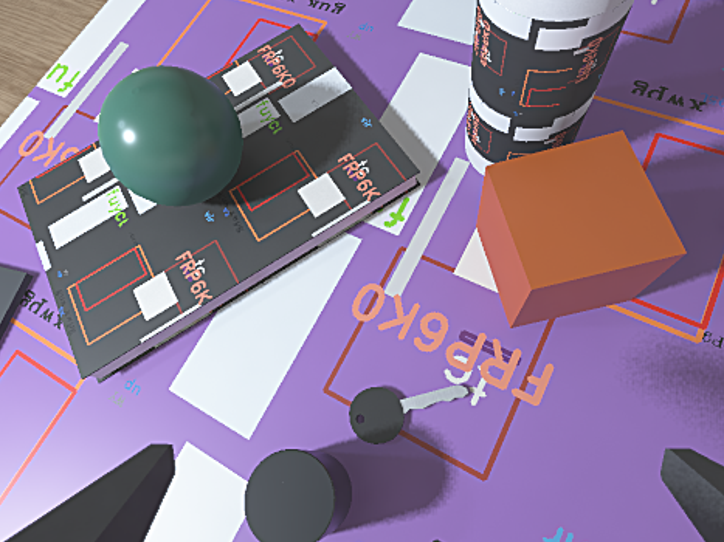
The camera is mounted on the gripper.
**Question:** Please compute the straight-line distance between the book at (228, 240) and the bottle at (540, 58). In meters, please.
**Answer:** Roughly 0.165 m

**Question:** Please compute the straight-line distance between the point at (585, 27) and the cylinder at (296, 499). In meters, please.
**Answer:** Roughly 0.192 m

**Question:** Please compute the straight-line distance between the key at (391, 411) and the point at (286, 174). In meters, please.
**Answer:** Roughly 0.134 m

